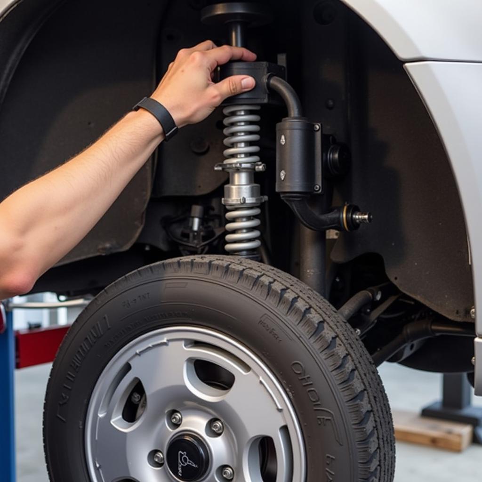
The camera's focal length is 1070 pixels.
I'd like to know the width of the wooden block. Answer in metres. Answer: about 0.09m
For this image, determine the depth of the coil spring at x=244, y=156. Answer in metres. Answer: about 2.10m
is the black accumulator canister over 0.2m wide
Yes or no? Answer: no
What would the coil spring at x=244, y=156 measure tip to tip in metres? Answer: about 0.29m
Guess the length of the black accumulator canister. Answer in metres. Answer: about 0.14m
